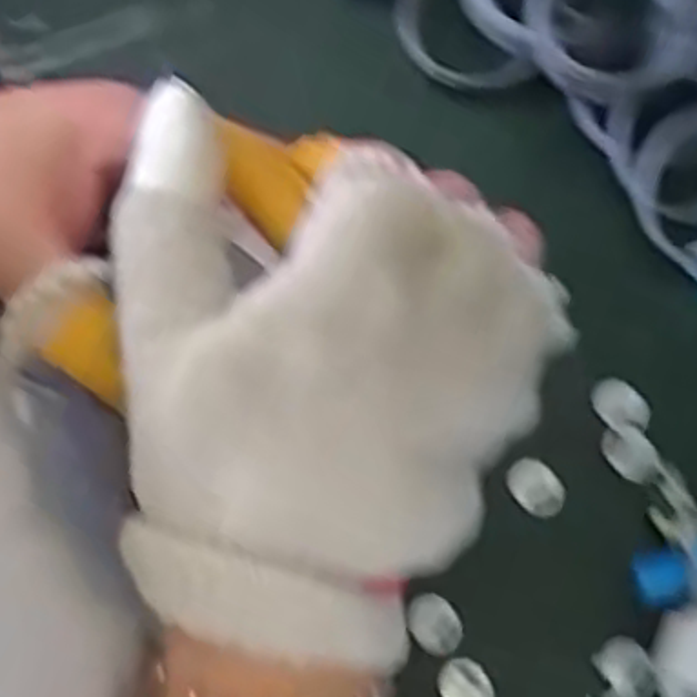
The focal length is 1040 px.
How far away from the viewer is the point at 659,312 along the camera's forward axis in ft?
1.300

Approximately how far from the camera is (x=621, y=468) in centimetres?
38.0

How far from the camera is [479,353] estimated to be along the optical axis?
24.2 cm

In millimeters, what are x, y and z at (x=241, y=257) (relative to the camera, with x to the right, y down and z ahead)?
(-27, -22, 263)

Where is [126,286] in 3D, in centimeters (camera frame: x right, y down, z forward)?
(-5.3, -1.5, 25.3)

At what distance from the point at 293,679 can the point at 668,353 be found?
21.2cm

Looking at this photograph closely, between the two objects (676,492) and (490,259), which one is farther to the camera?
(676,492)

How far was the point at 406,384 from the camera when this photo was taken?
231mm

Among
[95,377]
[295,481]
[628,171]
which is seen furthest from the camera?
[628,171]

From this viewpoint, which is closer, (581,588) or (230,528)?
(230,528)

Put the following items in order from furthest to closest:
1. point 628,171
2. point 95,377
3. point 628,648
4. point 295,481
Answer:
point 628,171 → point 628,648 → point 95,377 → point 295,481

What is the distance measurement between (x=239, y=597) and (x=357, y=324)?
7.0 cm

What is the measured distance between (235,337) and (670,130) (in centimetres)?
23.6

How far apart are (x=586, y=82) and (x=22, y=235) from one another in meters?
0.219

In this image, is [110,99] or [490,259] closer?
[490,259]

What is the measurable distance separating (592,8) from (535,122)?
0.048m

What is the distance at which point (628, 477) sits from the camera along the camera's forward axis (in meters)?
0.377

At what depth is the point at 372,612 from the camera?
25.0cm

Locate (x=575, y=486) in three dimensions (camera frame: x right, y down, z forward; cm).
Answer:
(8.3, 5.1, 37.6)

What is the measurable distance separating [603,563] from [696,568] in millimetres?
31

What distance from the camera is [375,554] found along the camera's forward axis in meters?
0.245

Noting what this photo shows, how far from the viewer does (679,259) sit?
15.77 inches

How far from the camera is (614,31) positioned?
41.8 centimetres
